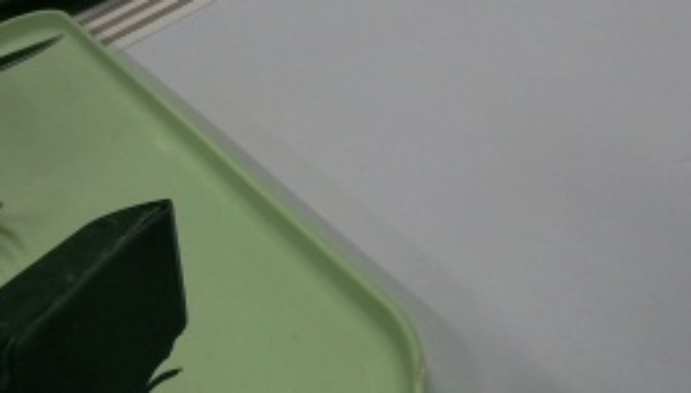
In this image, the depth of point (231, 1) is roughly 0.361 meters.
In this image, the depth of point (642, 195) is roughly 0.183 meters.
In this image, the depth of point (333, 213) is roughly 0.211 meters.
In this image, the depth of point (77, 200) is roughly 0.247 meters.
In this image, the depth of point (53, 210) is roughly 0.246 meters.
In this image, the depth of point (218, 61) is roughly 0.311 meters.
